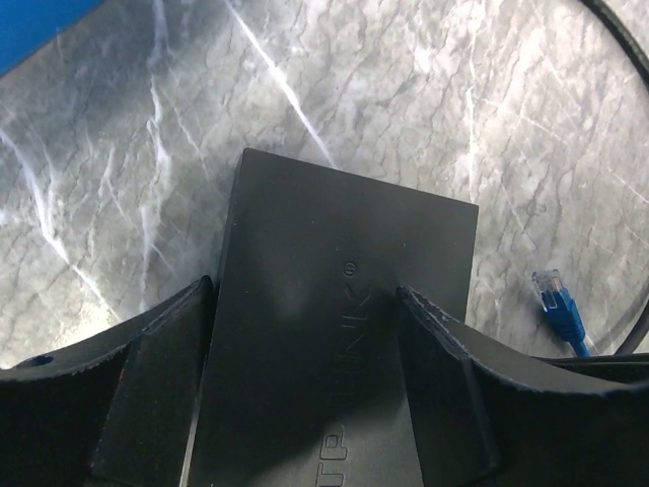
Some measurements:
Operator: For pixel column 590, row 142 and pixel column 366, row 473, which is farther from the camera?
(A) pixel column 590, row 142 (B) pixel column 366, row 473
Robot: A
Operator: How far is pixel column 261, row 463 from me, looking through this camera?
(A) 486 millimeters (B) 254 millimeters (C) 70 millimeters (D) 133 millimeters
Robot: D
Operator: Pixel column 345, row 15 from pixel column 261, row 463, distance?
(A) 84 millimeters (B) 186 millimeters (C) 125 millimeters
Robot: B
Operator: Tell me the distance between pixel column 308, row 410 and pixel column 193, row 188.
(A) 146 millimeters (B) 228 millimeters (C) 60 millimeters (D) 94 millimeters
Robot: D
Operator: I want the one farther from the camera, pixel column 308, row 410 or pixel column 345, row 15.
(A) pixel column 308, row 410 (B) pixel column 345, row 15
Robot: B
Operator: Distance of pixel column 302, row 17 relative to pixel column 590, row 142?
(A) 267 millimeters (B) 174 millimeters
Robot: B
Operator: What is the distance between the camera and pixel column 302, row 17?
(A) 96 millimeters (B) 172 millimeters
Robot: B
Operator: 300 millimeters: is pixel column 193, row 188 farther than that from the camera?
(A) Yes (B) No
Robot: B
